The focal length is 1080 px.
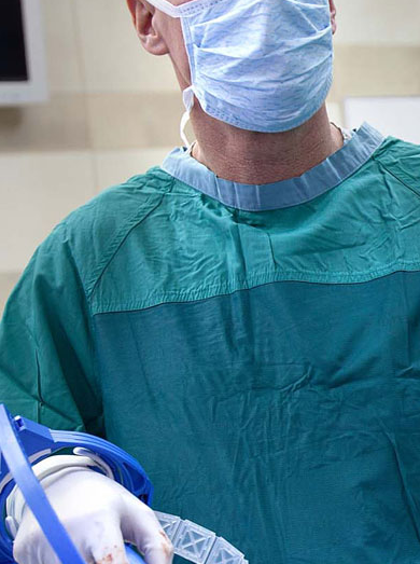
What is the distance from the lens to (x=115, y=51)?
3077 mm

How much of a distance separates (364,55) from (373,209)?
185cm

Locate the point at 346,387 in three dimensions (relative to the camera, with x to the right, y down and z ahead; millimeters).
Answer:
(143, 110, 1122)

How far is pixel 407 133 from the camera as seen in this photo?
9.82 feet

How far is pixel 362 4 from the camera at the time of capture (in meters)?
2.99

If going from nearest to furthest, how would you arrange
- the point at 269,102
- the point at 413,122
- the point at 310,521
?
the point at 310,521, the point at 269,102, the point at 413,122

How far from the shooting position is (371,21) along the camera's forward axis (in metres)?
3.00

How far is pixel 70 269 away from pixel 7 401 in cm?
17

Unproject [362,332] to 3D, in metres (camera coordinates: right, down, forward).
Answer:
(0.16, 0.05, 1.15)

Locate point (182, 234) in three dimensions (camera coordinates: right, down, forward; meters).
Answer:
(-0.03, -0.05, 1.25)

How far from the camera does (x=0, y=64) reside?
2.82 metres

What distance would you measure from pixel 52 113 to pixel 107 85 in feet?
0.58

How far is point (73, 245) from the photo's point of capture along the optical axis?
4.05 ft

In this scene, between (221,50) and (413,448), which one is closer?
(413,448)

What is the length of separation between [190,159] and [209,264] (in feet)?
0.60

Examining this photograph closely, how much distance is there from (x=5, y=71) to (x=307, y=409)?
6.36 ft

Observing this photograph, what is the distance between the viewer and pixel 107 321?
118cm

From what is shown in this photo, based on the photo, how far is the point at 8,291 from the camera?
291 centimetres

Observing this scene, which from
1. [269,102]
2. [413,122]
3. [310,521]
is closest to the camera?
[310,521]

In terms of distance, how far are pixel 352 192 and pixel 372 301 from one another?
15 cm

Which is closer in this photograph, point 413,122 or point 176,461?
point 176,461

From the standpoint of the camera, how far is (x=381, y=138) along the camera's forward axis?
4.32 ft
